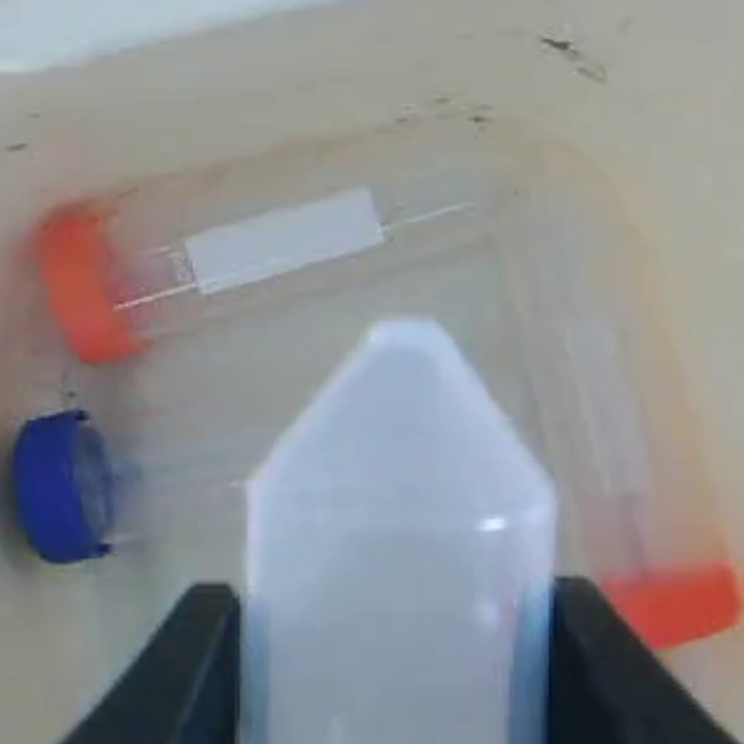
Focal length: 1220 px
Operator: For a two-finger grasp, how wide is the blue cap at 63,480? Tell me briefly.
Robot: I'd estimate 2.2 centimetres.
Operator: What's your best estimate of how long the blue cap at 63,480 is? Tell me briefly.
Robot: 3.3 centimetres or so.
